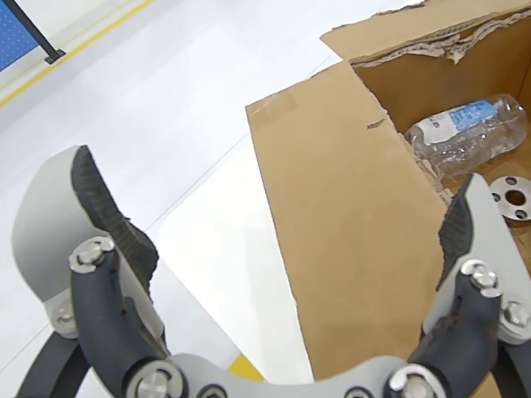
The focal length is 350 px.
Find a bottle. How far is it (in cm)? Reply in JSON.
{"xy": [459, 139], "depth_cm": 40.2}
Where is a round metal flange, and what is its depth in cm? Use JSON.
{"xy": [521, 200], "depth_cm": 38.1}
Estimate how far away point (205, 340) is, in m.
1.057
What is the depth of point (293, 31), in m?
1.856
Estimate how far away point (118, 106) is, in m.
1.836
